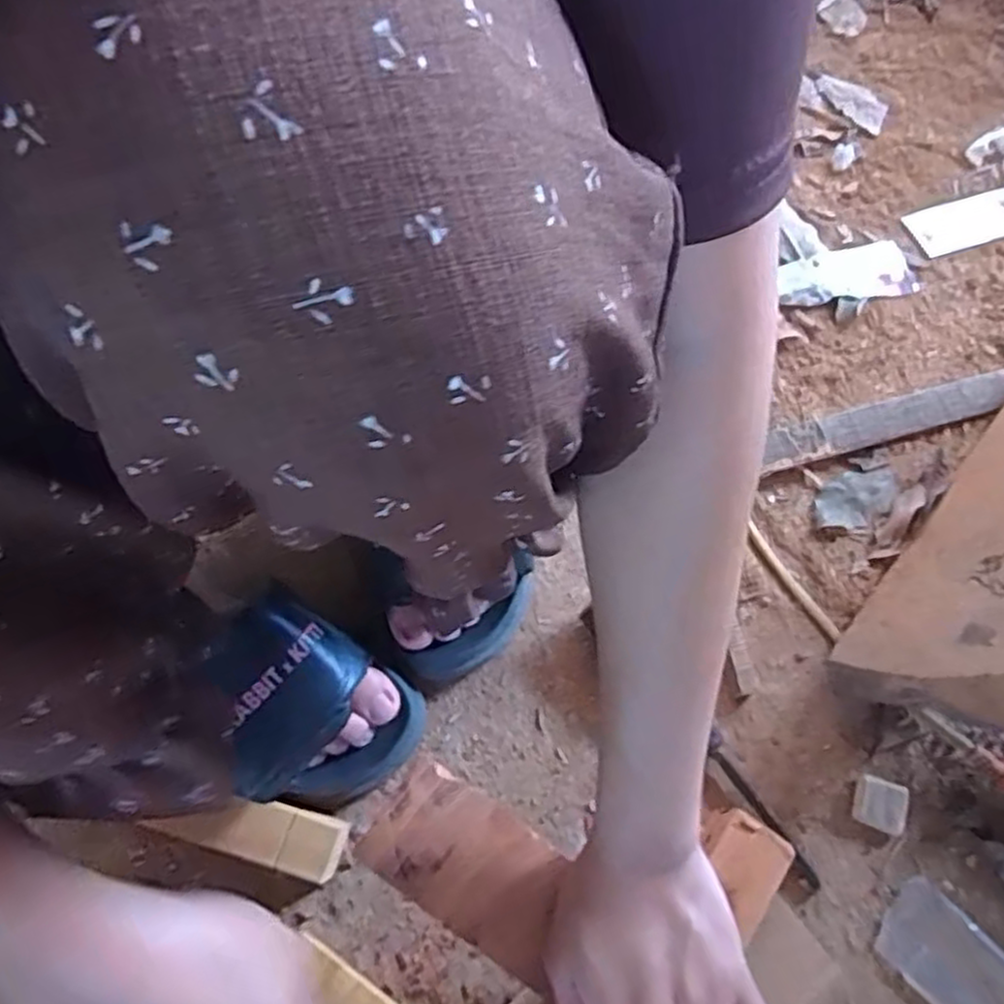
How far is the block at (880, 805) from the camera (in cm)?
50.1
